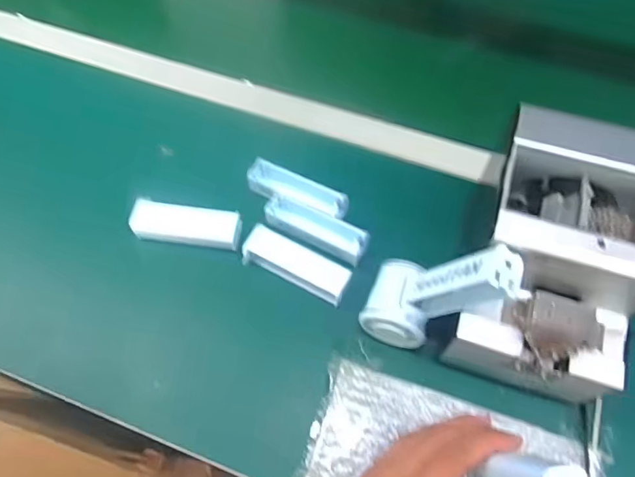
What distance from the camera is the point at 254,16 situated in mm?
2203

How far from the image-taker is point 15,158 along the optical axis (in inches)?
22.66

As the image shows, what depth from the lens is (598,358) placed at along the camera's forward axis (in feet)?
1.248

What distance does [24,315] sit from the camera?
510mm

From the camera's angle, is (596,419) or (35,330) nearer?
(596,419)

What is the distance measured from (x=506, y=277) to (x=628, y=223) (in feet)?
0.448

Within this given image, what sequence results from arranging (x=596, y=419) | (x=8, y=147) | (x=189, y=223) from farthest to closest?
(x=8, y=147) → (x=189, y=223) → (x=596, y=419)

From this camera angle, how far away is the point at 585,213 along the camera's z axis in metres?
0.355

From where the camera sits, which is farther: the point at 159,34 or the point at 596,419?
the point at 159,34

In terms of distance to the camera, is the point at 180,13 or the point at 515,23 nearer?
the point at 515,23

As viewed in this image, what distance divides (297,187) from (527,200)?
0.216 metres

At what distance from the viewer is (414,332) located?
0.411 m

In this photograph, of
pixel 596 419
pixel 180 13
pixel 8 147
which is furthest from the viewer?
pixel 180 13

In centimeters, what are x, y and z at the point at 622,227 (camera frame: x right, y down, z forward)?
(24.3, -0.9, 39.3)

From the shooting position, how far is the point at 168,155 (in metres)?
0.562

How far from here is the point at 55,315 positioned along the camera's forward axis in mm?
518

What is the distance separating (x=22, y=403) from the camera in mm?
473

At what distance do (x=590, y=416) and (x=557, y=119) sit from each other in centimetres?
25.2

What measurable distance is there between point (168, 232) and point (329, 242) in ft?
0.516

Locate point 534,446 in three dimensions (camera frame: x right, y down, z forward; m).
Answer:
(0.177, 0.169, 0.403)

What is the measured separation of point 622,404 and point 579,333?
1.026 feet

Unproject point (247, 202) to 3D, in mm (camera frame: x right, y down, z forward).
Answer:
(-82, -42, 575)

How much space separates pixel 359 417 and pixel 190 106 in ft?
1.223
